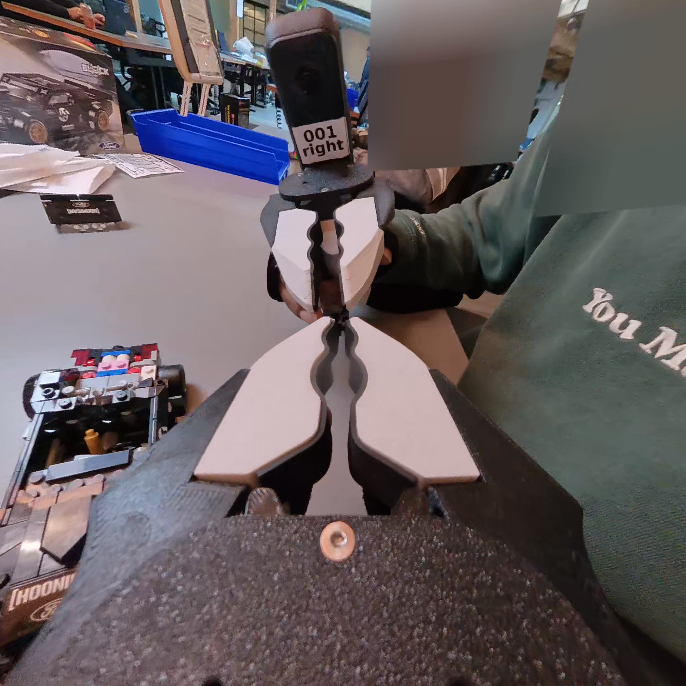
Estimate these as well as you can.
### Depth to the spot at pixel [152, 20], please. Report lengths in cm. Digits only.
384.0

### How far off is the spot at pixel [417, 486] from whoever took this picture (cm)? Digits only.
6.2

### I want the one farther from the camera, the spot at pixel [143, 644] or the spot at pixel [23, 621].
spot at pixel [23, 621]

### Straight-line distance, the spot at pixel [457, 543] to the spot at pixel [23, 621] (cm)? Digits only.
15.7

